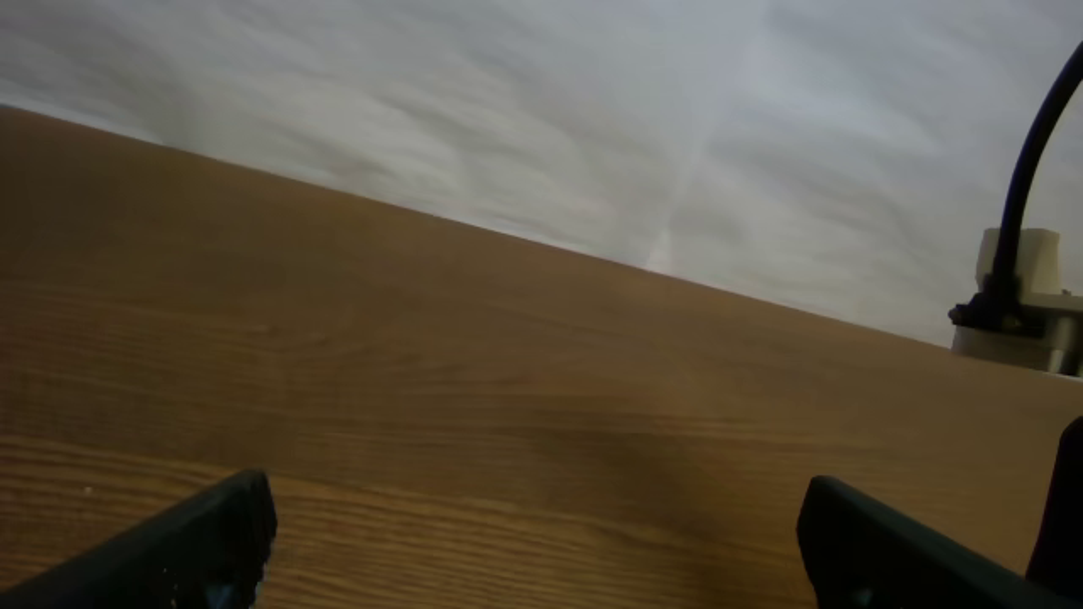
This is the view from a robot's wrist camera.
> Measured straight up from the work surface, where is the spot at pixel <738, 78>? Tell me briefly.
Its height is 9.2 in.
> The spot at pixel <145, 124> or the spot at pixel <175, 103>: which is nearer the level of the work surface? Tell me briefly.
It's the spot at pixel <145, 124>.
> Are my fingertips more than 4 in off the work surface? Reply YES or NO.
YES
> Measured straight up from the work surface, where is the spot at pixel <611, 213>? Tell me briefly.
It's 2.2 in up.
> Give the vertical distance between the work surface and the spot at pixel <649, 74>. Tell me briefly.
Its height is 8.3 in.
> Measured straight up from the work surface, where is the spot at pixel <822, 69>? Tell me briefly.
It's 10.6 in up.
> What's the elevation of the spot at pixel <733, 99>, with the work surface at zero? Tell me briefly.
Its height is 8.4 in.
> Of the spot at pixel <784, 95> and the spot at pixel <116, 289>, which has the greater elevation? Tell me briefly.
It's the spot at pixel <784, 95>.
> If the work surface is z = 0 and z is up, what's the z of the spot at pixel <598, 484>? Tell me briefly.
It's 0.0 in up.
